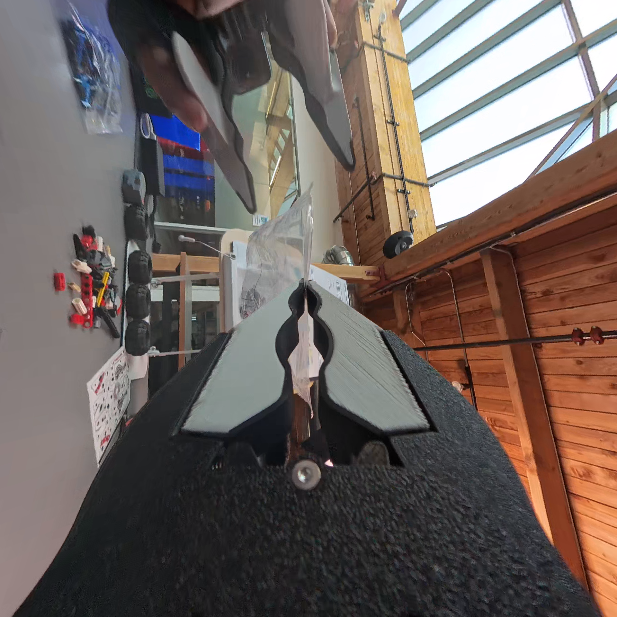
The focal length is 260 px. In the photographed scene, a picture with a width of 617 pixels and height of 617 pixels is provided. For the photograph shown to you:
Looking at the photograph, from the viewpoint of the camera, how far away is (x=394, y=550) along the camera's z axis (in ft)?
0.139

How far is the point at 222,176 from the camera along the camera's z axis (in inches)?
169.73

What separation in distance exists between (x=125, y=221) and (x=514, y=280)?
294.6 centimetres

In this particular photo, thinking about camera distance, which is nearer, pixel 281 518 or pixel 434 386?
pixel 281 518

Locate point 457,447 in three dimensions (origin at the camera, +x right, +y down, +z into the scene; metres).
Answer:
(0.035, 0.032, 0.060)

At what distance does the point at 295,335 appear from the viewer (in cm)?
10.8

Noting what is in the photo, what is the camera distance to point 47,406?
20.5 cm

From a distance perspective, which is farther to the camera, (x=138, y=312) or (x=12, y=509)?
(x=138, y=312)

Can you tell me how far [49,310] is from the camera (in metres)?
0.209

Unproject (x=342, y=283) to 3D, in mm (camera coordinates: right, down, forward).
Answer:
(109, -79, 824)

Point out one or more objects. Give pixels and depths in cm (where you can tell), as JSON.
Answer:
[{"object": "grey table", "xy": [40, 367], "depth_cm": 19.7}, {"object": "sticker sheet", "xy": [107, 400], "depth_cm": 32.6}, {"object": "empty clear plastic bag", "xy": [280, 240]}]

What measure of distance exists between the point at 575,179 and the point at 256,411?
7.802 feet

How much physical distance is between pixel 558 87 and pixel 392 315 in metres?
3.533

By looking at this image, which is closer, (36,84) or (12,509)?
(12,509)

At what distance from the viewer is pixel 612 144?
142.8cm

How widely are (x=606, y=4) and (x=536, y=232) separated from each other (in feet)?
11.613

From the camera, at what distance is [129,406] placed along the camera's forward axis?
41.7 cm

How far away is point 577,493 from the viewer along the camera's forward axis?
2.005 meters
